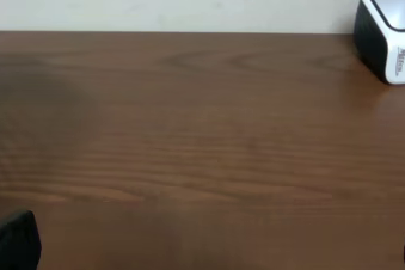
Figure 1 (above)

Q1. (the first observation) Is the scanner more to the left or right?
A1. right

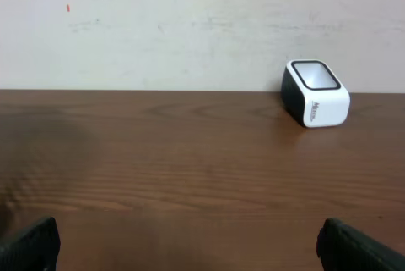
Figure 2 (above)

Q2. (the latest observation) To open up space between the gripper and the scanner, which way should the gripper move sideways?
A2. left

